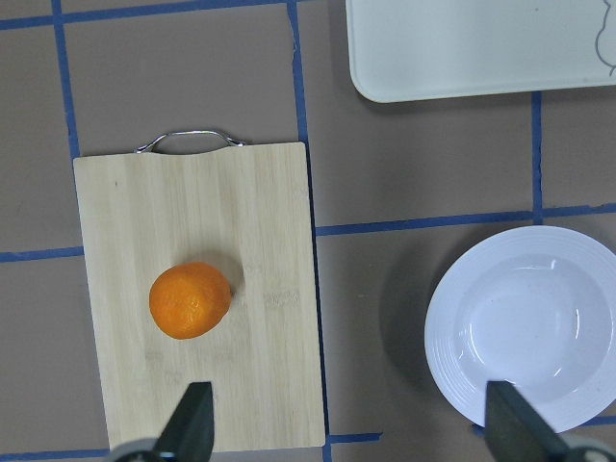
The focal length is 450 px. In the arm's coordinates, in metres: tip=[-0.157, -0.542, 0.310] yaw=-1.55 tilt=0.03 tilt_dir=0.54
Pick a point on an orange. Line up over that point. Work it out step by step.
Orange: at (191, 294)
Going straight down, the gripper lands at: (328, 259)
Error right in the picture: about -0.128 m
Error up in the picture: about -0.019 m
Picture right, in the arm's axes = (cos(yaw), sin(yaw)) = (cos(-1.55), sin(-1.55)) = (0.021, -1.000)
Picture up, in the arm's axes = (-sin(yaw), cos(yaw)) = (1.000, 0.021)
Move = error right * picture right + error up * picture up = -0.128 * (0.021, -1.000) + (-0.019) * (1.000, 0.021) = (-0.022, 0.128) m
New position = tip + move = (-0.157, -0.542) + (-0.022, 0.128) = (-0.179, -0.414) m
Length of the move = sqrt((-0.022)^2 + 0.128^2) = 0.130 m
Lined up already (within 0.02 m)? 0.130 >= 0.02, so no
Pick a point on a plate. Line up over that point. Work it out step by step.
Plate: at (523, 308)
Going straight down, the gripper lands at: (328, 259)
Error right in the picture: about 0.209 m
Error up in the picture: about -0.056 m
Picture right, in the arm's axes = (cos(yaw), sin(yaw)) = (cos(-1.55), sin(-1.55)) = (0.021, -1.000)
Picture up, in the arm's axes = (-sin(yaw), cos(yaw)) = (1.000, 0.021)
Move = error right * picture right + error up * picture up = 0.209 * (0.021, -1.000) + (-0.056) * (1.000, 0.021) = (-0.052, -0.210) m
New position = tip + move = (-0.157, -0.542) + (-0.052, -0.210) = (-0.209, -0.752) m
Length of the move = sqrt((-0.052)^2 + (-0.210)^2) = 0.216 m
Lined up already (within 0.02 m)? 0.216 >= 0.02, so no
